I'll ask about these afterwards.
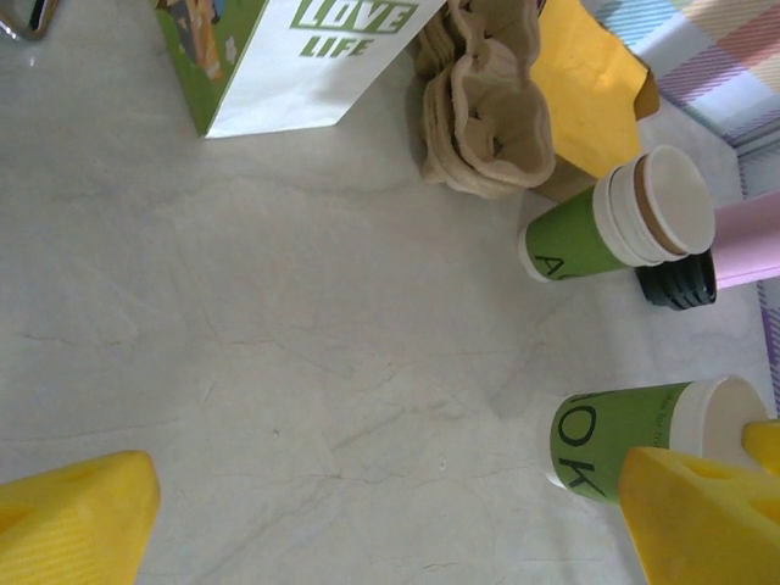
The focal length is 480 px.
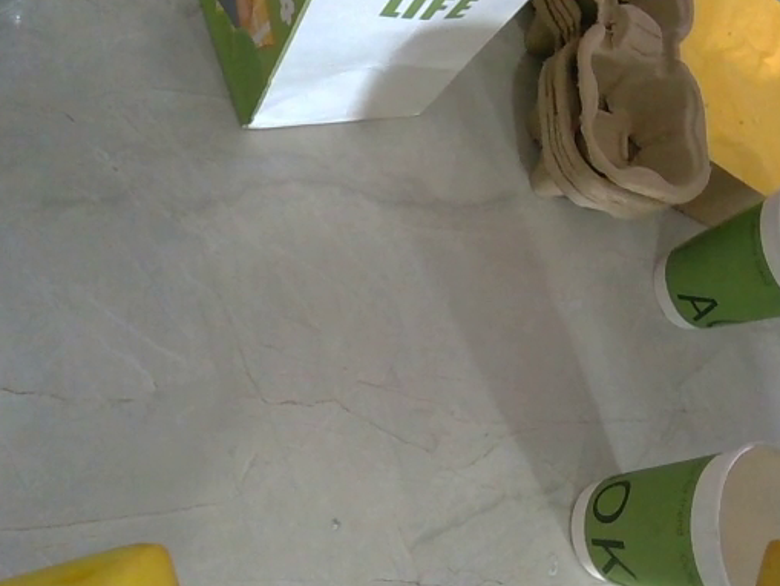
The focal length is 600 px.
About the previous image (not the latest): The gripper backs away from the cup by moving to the left.
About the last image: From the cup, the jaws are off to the left as seen in the photo.
